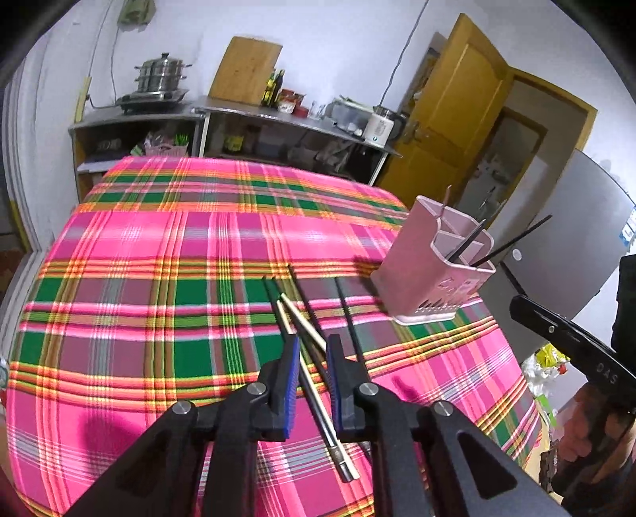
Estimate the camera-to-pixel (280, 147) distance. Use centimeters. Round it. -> Around 138 centimeters.
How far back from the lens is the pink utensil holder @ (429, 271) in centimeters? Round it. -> It's about 26 centimeters away.
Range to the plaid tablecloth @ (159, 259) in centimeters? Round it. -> The camera is 25 centimeters from the plaid tablecloth @ (159, 259).
